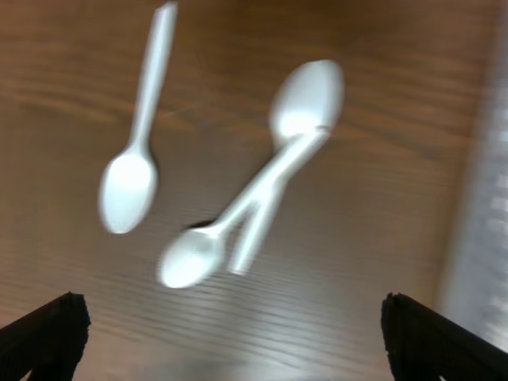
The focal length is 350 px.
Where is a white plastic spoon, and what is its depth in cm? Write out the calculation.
Position in the image: (192, 258)
Opposite edges: (165, 284), (321, 128)
Span in the image = √((321 - 165)² + (284 - 128)²) = 221 px
True span ≈ 17.1 cm
Distance from the camera = focal length · true span / span in the image = 350 · 17.1 / 221 = 27.1 cm
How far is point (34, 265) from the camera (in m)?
0.287
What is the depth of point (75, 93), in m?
0.261
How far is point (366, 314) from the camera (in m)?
0.268
